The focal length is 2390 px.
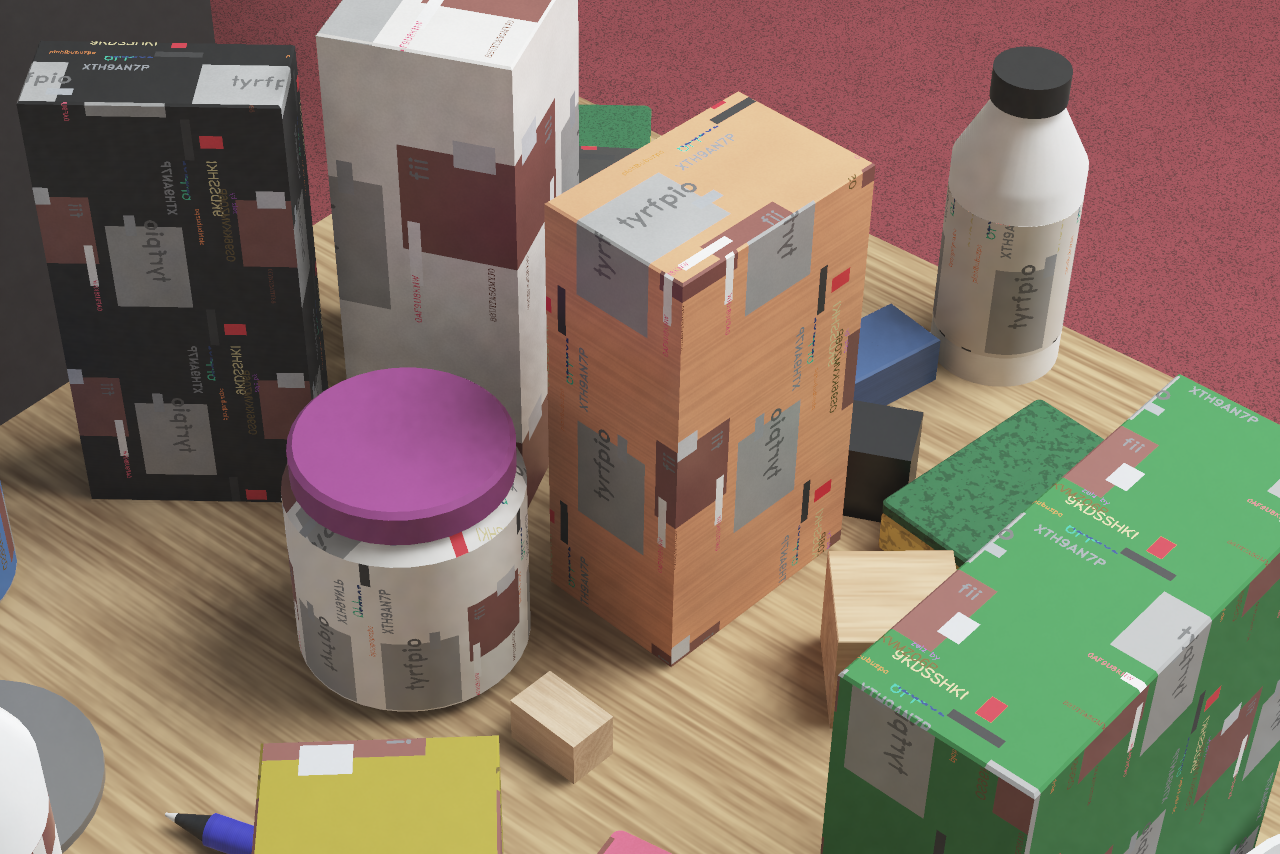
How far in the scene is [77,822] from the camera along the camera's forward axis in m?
0.79

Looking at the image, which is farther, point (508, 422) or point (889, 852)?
point (508, 422)

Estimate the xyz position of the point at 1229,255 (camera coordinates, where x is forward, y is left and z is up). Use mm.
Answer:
(2048, -505, 147)

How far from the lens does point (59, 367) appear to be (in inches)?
52.42

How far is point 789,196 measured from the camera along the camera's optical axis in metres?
0.77

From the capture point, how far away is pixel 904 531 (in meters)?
0.88

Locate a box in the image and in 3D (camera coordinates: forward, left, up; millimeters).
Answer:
(178, 259), at (835, 161, 58)

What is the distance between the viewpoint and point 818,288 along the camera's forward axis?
2.617 feet

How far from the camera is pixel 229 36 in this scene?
2289 mm

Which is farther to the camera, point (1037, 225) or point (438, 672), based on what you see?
point (1037, 225)

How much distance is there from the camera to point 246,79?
0.80 m

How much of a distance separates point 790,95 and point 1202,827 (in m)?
1.60

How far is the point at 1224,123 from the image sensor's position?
2199 millimetres

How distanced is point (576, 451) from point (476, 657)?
79 millimetres

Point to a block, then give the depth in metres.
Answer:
[879, 456], 0.887 metres

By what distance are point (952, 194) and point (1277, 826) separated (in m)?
0.28

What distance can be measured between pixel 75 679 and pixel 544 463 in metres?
0.20

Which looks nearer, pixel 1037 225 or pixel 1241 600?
pixel 1241 600

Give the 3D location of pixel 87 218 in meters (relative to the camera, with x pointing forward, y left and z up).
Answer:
(0.823, 0.190, 0.072)
